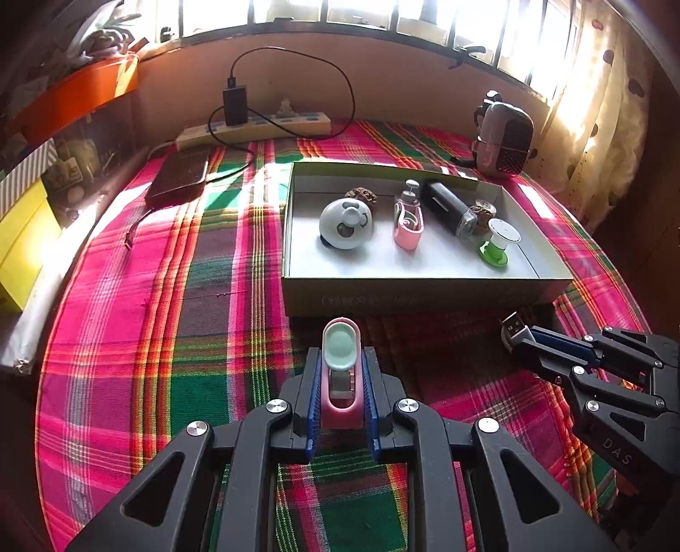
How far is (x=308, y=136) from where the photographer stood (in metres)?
0.36

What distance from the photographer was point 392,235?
0.22 metres

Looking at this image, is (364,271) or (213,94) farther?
(213,94)

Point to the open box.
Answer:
(425, 293)

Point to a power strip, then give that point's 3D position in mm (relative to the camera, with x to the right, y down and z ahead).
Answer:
[255, 128], at (-131, -249, 336)

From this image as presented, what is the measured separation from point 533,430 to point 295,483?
15.0cm

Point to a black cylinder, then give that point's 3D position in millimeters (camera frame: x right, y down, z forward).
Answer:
[446,208], at (99, -74, 220)

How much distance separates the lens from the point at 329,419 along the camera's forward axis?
9.5 centimetres

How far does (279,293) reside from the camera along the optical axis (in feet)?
0.56

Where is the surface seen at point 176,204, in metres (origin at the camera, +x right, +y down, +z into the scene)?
(-0.171, -0.088, 0.226)

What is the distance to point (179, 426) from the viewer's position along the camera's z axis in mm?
109

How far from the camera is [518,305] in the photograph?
0.18m

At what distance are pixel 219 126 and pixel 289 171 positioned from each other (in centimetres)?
20.1

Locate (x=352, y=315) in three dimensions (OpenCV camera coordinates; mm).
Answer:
(8, 17, 161)

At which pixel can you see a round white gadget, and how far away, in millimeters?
[347, 223], 190 millimeters

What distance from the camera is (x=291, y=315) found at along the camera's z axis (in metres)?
0.15

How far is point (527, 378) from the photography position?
142 millimetres

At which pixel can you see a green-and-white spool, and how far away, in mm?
(497, 242), 197 mm

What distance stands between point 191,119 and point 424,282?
0.53 m

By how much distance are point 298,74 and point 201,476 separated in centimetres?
56.2

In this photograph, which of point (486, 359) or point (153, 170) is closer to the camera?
point (486, 359)

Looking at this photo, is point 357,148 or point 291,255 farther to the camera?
point 357,148

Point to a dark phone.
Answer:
(179, 178)
